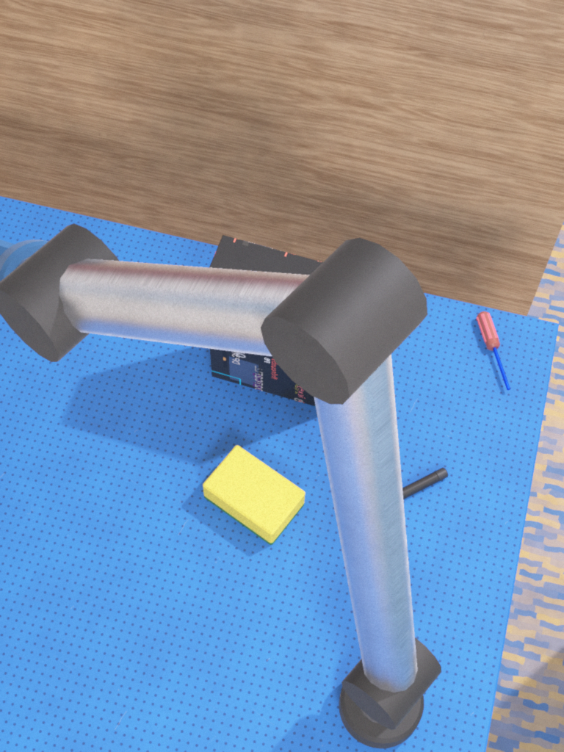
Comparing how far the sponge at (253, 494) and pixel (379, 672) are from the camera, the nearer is pixel (379, 672).
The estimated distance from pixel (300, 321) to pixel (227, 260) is 61 centimeters.
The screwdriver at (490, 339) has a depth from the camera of 143 centimeters.
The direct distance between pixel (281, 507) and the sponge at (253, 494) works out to 4 centimeters.
